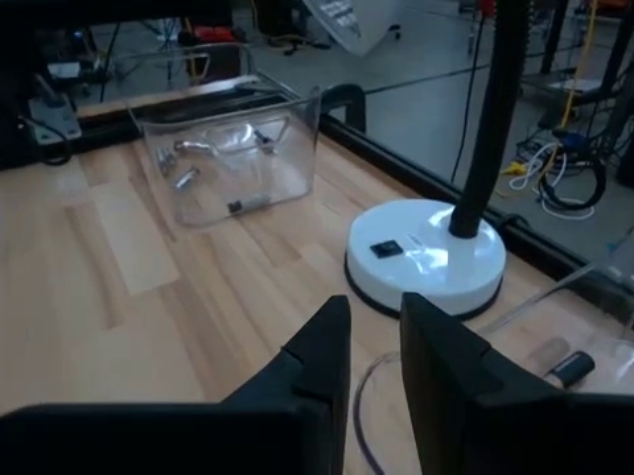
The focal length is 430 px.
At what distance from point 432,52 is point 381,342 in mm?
4259

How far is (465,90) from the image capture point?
328.2 cm

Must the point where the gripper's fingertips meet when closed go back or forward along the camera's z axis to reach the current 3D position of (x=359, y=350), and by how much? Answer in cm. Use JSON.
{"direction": "forward", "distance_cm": 18.2}

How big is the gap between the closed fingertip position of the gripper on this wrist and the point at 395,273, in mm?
204

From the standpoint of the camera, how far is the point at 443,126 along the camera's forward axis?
2727 mm

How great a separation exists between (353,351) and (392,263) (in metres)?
0.071

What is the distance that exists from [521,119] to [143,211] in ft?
9.648

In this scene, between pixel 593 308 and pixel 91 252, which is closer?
pixel 593 308

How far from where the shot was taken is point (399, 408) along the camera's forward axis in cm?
25.4

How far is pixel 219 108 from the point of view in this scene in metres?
0.619

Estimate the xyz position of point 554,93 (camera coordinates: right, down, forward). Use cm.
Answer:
(157.9, -96.3, 281.7)

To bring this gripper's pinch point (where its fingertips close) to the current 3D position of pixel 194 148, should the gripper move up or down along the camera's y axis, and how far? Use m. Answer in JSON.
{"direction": "up", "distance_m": 0.095}

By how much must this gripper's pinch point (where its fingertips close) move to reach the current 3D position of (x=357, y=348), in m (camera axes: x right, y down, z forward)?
(0.015, 0.057, 0.182)

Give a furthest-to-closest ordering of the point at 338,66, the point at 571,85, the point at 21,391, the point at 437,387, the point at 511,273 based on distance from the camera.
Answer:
1. the point at 338,66
2. the point at 571,85
3. the point at 511,273
4. the point at 21,391
5. the point at 437,387

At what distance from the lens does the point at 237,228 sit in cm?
40.8

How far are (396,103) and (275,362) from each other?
3.203 meters

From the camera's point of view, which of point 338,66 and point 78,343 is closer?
point 78,343

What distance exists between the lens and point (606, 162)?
7.396 feet

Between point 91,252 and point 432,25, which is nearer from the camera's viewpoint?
point 91,252

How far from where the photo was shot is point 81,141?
0.542 metres

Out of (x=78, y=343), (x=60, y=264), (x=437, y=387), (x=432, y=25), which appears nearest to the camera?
(x=437, y=387)

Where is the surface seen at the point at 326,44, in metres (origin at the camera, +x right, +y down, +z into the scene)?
(0.098, -1.917, 4.253)

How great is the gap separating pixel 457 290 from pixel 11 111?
0.523 metres

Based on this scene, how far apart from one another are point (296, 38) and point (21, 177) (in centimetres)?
430.3

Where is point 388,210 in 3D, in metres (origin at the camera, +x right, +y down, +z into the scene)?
(0.062, -0.023, 0.371)

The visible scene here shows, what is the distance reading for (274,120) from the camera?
38.6cm

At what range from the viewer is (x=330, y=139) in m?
0.570
